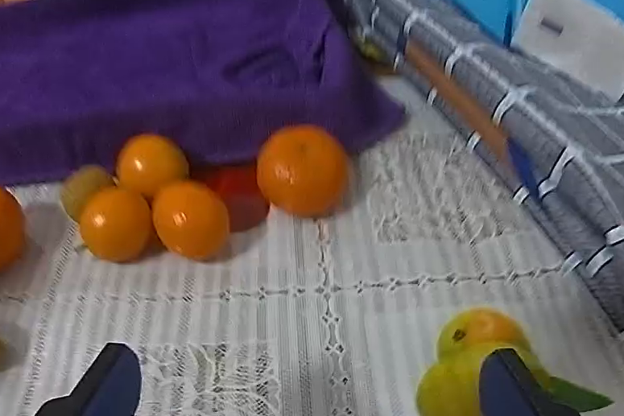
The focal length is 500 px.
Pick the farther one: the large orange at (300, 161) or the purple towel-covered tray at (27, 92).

purple towel-covered tray

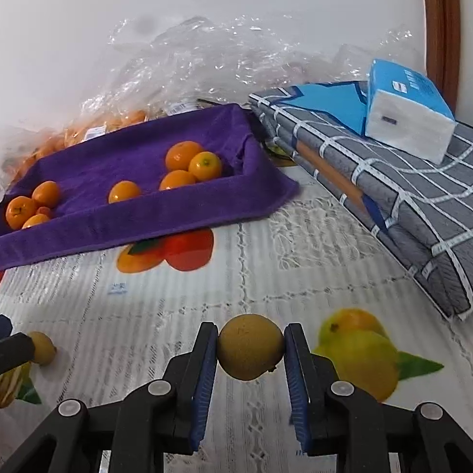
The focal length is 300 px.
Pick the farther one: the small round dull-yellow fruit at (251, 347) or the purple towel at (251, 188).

purple towel

